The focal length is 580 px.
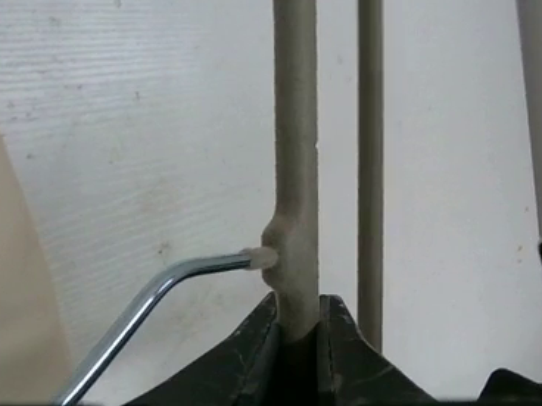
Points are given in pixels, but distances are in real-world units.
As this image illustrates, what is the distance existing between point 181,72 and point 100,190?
7.6 cm

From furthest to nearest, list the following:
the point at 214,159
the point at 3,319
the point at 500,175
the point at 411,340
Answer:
the point at 500,175, the point at 411,340, the point at 214,159, the point at 3,319

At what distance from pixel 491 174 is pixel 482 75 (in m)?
0.083

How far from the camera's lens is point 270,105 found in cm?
34.5

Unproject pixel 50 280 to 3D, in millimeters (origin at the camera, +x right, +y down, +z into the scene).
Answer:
(-96, 34, 262)

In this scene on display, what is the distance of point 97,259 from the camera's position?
28.6 cm

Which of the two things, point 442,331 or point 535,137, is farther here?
point 535,137

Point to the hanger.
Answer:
(290,103)

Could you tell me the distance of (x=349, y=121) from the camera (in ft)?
1.254

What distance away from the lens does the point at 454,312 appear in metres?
0.449

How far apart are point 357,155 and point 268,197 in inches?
2.94

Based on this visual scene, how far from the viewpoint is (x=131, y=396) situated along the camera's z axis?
0.294 meters

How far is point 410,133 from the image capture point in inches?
16.44

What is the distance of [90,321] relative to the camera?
0.283 metres

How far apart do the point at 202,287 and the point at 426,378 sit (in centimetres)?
21.2

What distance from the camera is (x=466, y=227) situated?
18.08 inches

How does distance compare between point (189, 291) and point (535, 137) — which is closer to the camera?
point (189, 291)

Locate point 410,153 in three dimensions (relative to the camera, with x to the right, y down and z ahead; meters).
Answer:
(0.102, -0.036, 0.418)
